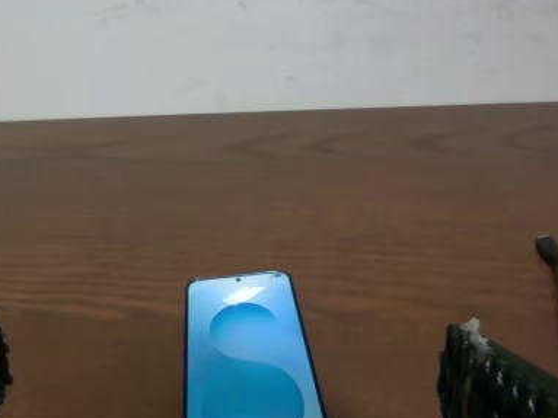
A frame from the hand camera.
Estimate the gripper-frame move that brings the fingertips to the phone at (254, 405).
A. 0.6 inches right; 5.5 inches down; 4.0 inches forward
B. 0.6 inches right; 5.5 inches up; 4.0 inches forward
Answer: A. 0.6 inches right; 5.5 inches down; 4.0 inches forward
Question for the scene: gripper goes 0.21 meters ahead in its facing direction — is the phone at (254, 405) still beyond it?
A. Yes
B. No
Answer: B. No
